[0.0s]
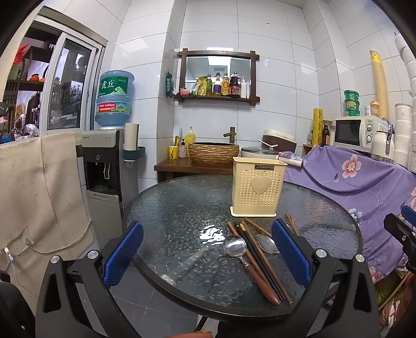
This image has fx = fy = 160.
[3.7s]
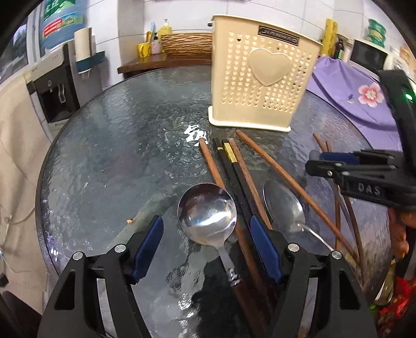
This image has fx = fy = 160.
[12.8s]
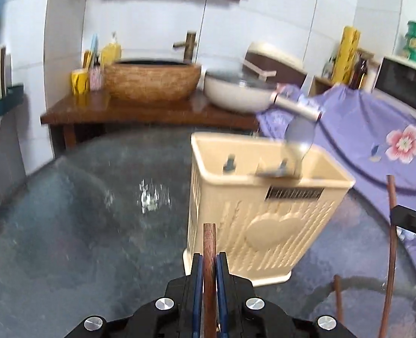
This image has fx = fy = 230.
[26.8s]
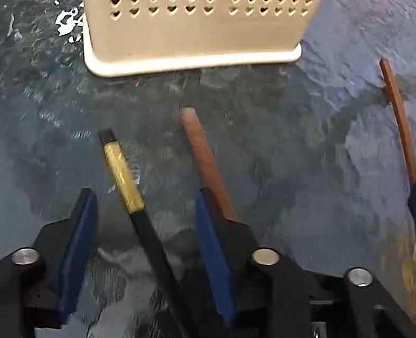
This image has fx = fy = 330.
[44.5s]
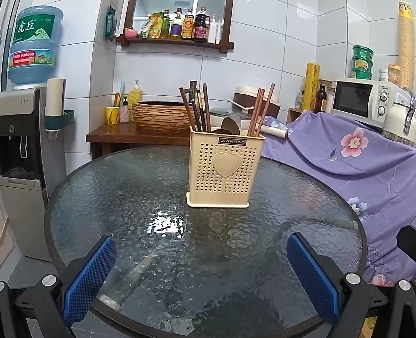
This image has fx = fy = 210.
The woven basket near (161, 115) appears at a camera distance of 980 millimetres.
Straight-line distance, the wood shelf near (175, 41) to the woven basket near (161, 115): 585 millimetres.
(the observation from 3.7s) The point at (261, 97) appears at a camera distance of 184 millimetres.
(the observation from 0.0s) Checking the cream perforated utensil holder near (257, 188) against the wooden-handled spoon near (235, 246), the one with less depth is the wooden-handled spoon.
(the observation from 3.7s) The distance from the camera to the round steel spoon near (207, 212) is 111 millimetres.
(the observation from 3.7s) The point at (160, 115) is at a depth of 241 millimetres.
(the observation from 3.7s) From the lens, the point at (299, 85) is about 162 millimetres away.
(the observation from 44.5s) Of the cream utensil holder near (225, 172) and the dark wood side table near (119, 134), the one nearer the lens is the cream utensil holder.
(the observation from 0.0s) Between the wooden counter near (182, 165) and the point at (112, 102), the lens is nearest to the point at (112, 102).
